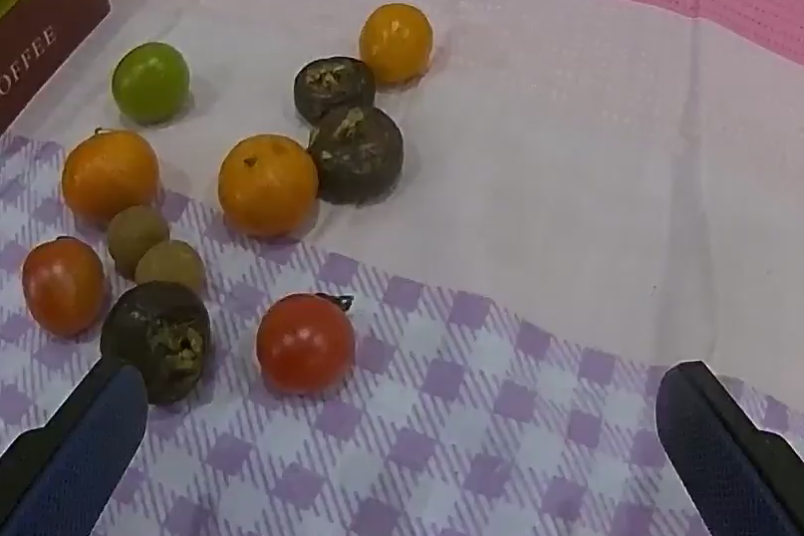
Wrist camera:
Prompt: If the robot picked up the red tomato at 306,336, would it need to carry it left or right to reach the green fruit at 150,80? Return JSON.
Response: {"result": "left"}

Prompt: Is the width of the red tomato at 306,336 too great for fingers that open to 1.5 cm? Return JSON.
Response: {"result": true}

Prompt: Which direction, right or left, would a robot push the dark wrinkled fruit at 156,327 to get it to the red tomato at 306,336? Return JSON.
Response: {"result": "right"}

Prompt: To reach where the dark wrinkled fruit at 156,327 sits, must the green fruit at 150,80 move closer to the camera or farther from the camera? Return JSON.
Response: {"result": "closer"}

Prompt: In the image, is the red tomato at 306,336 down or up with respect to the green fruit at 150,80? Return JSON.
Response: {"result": "down"}

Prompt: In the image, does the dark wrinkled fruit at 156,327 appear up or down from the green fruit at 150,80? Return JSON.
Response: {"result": "down"}

